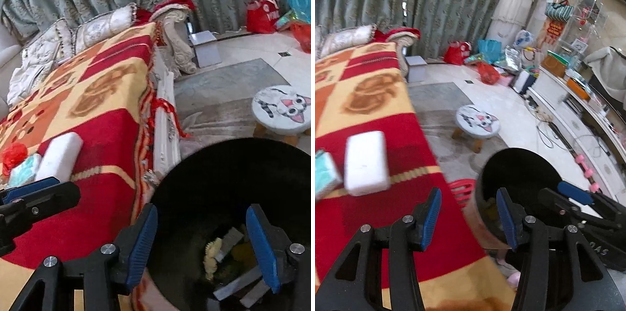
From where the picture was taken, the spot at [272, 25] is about 1.43 m away.
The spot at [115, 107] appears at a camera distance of 0.37 m.
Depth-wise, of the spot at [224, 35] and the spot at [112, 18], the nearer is the spot at [112, 18].
